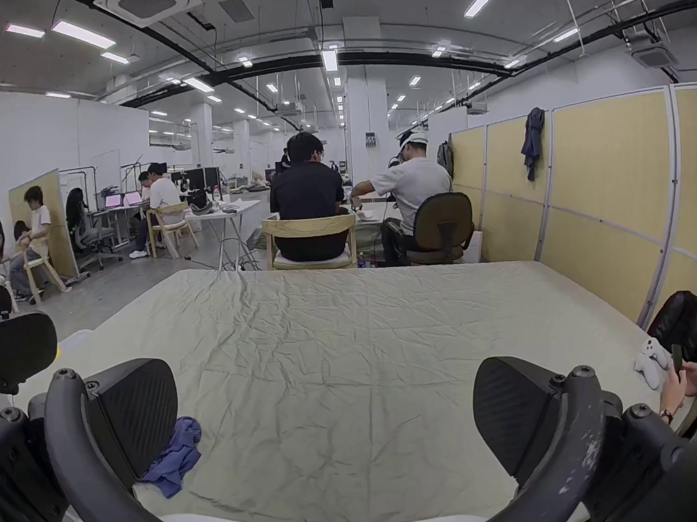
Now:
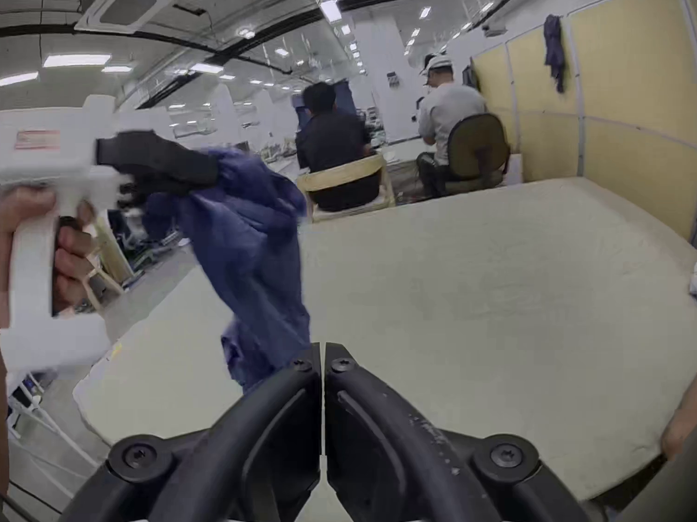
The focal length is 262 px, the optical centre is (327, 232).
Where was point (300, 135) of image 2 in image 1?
[276, 178]
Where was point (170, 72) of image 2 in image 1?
[163, 78]
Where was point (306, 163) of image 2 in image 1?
[277, 208]
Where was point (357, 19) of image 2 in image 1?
[351, 74]
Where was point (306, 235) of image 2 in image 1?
[263, 280]
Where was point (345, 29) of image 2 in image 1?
[337, 81]
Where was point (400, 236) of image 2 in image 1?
[360, 299]
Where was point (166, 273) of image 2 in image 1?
[111, 282]
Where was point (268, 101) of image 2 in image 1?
[246, 133]
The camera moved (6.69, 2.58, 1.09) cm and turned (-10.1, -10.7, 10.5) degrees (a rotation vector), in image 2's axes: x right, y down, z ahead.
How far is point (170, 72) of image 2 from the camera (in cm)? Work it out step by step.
Same point in image 1: (163, 78)
Lens distortion: too large to triangulate
Depth by eye ≈ 569.9 cm
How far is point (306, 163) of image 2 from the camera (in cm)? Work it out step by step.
Same point in image 1: (277, 208)
Lens distortion: small
Without the rotation = (277, 208) rotated by (10.1, 10.7, -10.5) degrees = (318, 167)
Parallax in x = 318 − 306 = 12 px
Pixels from centre = 318 − 327 = -9 px
Depth = (focal length × move right − pixels from centre × move ahead) / parallax = (262 × 6.69 − (-9) × 1.09) / 12 = (1752.78 − (-9.81)) / 12 = 1762.59 / 12 = 146.9 cm
